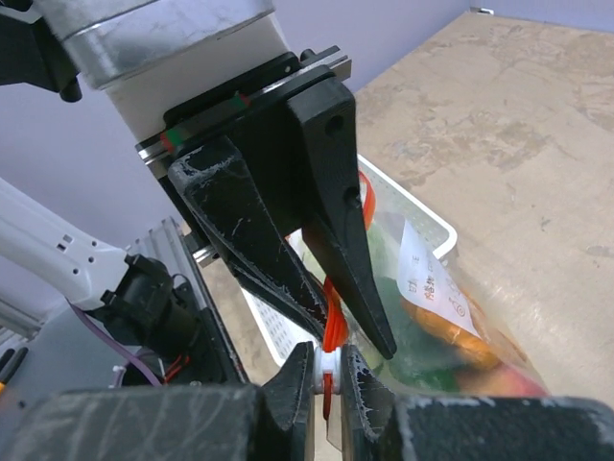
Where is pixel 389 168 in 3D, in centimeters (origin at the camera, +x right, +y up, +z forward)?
(12.4, 9.3, 61.8)

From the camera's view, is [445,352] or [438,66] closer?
[445,352]

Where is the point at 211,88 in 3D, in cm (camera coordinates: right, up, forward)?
(-3.0, 4.5, 13.4)

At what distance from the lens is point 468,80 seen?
0.672 meters

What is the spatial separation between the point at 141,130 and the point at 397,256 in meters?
0.136

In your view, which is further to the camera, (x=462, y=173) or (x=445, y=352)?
(x=462, y=173)

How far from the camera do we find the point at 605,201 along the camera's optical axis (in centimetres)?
42.3

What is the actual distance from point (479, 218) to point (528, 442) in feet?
1.616

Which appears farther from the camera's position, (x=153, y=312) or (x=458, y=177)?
(x=458, y=177)

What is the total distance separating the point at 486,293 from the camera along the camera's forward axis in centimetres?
42.2

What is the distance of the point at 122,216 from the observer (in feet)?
2.519

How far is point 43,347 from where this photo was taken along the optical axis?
718mm

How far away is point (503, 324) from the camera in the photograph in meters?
0.392

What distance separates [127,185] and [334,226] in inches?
26.34

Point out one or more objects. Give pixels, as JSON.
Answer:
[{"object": "small white slider", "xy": [327, 370]}]

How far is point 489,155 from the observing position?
1.787 feet

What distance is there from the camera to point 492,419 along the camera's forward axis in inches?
1.35

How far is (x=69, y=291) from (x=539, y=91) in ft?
2.131
